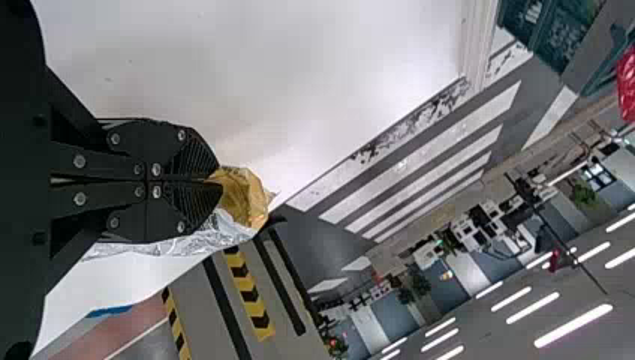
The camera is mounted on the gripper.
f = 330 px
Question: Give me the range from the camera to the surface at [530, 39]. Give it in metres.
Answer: roughly 0.416 metres

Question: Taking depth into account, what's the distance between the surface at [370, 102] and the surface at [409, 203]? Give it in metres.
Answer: roughly 4.473 metres

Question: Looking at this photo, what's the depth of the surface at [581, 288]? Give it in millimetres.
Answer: roughly 6246 millimetres

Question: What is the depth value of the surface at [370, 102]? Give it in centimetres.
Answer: roughly 47.5 centimetres

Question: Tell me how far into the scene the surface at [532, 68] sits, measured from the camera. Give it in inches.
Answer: roughly 109.7 inches

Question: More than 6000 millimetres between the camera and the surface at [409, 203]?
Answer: nope

